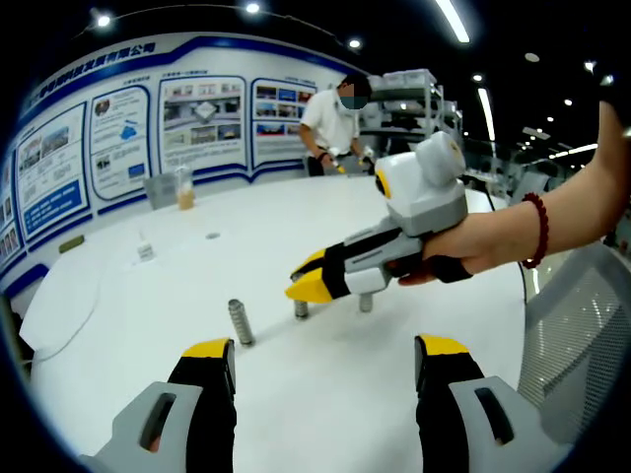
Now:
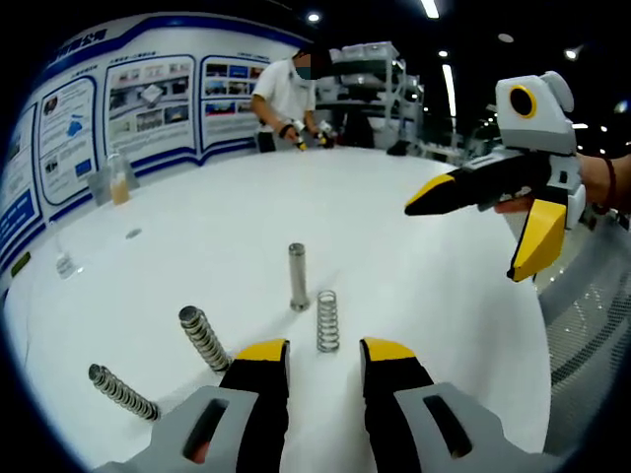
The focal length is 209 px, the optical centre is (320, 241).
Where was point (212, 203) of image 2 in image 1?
[276, 219]
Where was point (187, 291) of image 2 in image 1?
[268, 274]
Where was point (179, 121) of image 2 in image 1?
[232, 139]
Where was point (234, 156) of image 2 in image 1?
[284, 176]
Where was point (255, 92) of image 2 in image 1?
[303, 120]
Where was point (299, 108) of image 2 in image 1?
[345, 136]
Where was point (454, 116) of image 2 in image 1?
[493, 141]
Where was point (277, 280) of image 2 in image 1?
hidden
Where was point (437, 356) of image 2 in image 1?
[426, 322]
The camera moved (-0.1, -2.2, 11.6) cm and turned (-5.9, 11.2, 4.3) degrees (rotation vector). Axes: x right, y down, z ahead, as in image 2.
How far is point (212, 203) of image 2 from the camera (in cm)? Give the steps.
Same point in image 1: (276, 219)
Lens distortion: too large to triangulate
Estimated depth ~ 38.9 cm
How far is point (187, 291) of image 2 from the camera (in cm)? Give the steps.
Same point in image 1: (268, 274)
Lens distortion: too large to triangulate
Estimated depth ~ 17.4 cm
